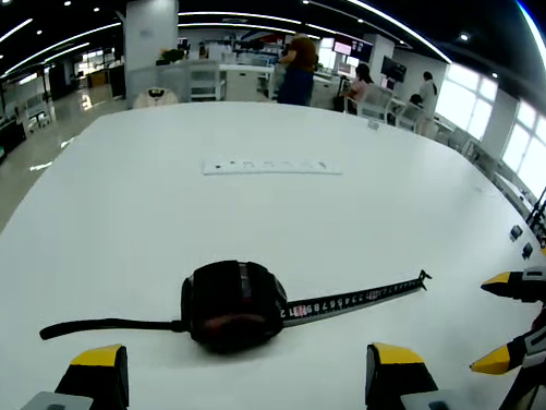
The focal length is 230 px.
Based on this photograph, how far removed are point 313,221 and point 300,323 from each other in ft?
0.645

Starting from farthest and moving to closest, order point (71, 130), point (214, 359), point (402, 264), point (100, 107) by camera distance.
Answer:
point (100, 107)
point (71, 130)
point (402, 264)
point (214, 359)

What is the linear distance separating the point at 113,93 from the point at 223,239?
5.587 meters

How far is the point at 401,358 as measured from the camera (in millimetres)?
76

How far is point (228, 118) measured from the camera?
82.5cm

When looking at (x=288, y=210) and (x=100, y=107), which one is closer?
(x=288, y=210)

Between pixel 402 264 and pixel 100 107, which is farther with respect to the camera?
pixel 100 107

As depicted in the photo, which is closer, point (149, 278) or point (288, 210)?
point (149, 278)

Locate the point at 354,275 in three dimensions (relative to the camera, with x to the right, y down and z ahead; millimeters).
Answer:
(126, 103, 322)

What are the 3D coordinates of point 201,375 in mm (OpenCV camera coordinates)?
(-72, 172, 179)

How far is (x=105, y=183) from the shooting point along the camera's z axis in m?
0.408

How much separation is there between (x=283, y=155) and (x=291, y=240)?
316 millimetres

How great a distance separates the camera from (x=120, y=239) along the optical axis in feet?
0.985

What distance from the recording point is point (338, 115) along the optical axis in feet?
4.014

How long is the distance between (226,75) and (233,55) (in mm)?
2641

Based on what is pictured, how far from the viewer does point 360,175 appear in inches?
23.99

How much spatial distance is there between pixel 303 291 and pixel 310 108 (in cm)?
114.8

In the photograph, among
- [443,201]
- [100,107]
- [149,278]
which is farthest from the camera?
[100,107]

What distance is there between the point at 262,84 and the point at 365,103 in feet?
4.682

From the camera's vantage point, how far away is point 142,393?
14.5cm

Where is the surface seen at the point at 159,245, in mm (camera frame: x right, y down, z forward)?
(-167, 57, 306)

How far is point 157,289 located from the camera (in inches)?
9.82

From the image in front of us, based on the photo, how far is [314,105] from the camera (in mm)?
3101
